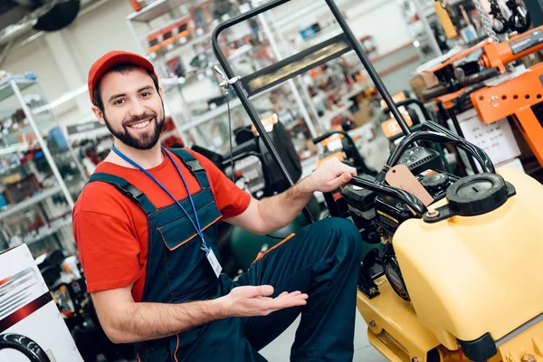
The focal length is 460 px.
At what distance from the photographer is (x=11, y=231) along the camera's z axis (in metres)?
6.00

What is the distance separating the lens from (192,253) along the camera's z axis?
1.51 m

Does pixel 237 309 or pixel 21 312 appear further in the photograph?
pixel 21 312

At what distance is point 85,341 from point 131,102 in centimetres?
201

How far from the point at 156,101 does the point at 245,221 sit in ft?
1.97

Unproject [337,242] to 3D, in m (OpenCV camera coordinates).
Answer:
(0.22, 0.21, 1.53)

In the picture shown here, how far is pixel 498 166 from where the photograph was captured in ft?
8.49

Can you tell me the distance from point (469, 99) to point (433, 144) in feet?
1.24

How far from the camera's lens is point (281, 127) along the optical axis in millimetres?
3547

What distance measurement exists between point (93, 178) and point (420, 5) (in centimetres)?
468

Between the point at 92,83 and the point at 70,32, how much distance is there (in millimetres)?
8947

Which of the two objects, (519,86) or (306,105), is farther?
(306,105)

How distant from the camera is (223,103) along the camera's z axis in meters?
5.36

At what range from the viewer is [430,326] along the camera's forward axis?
1.17 m

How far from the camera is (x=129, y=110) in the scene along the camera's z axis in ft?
5.06

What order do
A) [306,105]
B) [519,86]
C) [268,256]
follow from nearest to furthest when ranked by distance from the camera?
[268,256], [519,86], [306,105]

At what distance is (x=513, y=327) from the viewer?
1069 millimetres

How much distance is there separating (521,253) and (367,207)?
545 millimetres

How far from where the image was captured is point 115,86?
1.55 metres

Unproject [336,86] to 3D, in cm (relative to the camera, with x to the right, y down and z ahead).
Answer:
(93, -136, 664)

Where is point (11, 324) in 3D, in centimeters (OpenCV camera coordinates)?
(-100, 55, 178)

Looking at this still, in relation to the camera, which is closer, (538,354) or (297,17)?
(538,354)

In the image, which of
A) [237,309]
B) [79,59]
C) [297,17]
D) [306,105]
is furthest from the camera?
[79,59]
